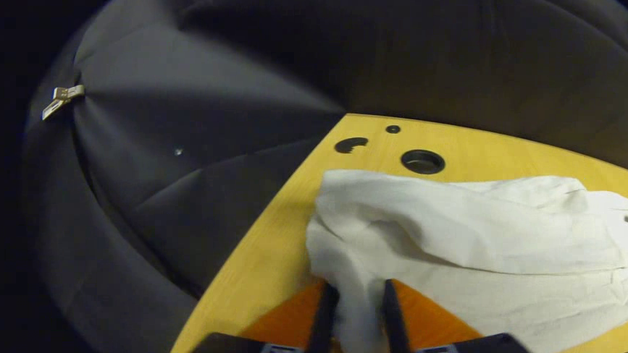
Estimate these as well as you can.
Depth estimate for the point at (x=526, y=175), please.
7.6 inches
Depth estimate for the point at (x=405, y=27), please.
7.8 inches
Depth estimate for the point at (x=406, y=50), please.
8.8 inches
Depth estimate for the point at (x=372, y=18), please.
7.9 inches
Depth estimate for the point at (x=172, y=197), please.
14.3 inches
